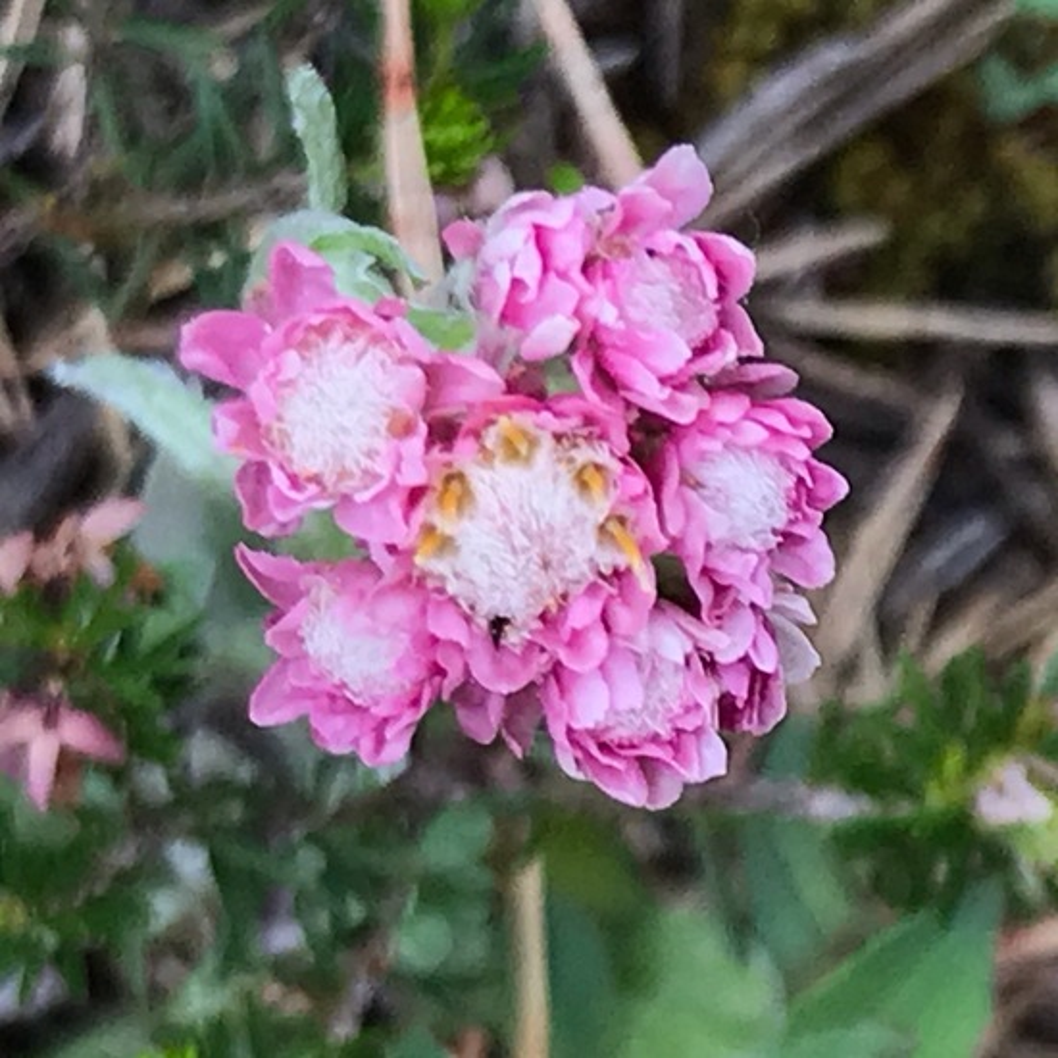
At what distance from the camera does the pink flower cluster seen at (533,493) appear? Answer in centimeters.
9 centimeters
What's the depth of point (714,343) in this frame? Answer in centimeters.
10 centimeters
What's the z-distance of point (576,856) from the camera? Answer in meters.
0.12 meters
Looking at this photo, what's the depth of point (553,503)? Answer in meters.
0.09 meters
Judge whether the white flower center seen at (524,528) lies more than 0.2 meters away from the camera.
no
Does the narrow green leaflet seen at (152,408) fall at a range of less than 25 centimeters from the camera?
yes
